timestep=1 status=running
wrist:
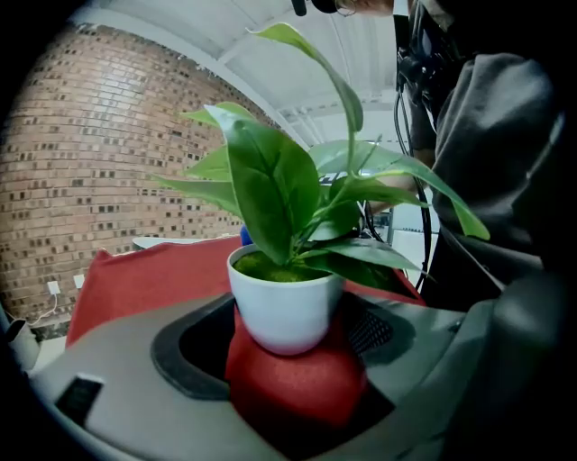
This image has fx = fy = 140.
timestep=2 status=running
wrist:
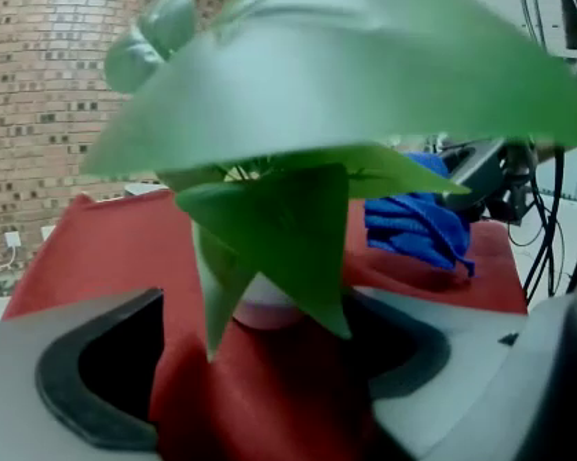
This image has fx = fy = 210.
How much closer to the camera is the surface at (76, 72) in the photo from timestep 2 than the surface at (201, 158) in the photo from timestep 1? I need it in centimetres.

61.6 centimetres

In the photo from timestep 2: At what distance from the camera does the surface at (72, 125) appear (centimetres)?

73.4 centimetres

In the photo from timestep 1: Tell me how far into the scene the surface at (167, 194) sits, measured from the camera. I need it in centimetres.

98.5 centimetres

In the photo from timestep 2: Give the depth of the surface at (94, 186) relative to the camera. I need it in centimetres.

95.7 centimetres

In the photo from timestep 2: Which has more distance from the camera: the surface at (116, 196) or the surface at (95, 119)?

the surface at (116, 196)

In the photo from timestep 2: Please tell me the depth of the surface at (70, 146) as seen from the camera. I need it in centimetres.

77.4 centimetres

